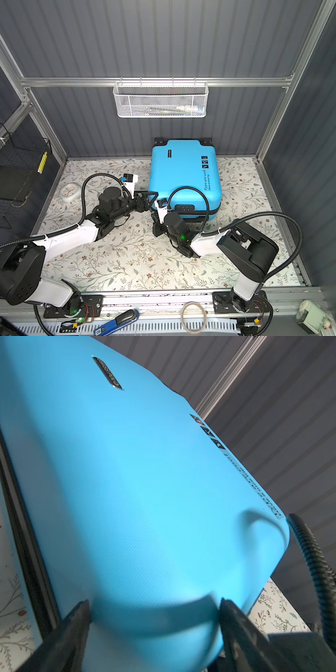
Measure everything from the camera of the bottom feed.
Q1. How far off is the blue shell @ (132,481) from the hand's fingertips? A rough figure will do.
A1. 7cm

